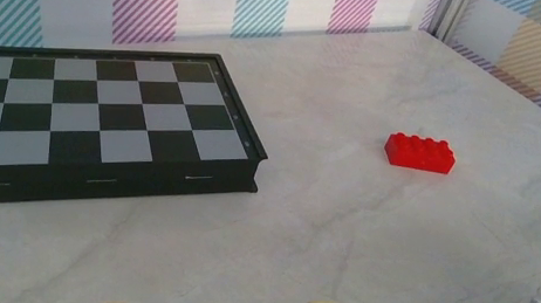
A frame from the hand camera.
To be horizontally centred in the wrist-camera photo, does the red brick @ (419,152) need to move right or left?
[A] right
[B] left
B
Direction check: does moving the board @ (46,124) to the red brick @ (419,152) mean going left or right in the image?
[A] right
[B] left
A
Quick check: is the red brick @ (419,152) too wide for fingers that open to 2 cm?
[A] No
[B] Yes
B
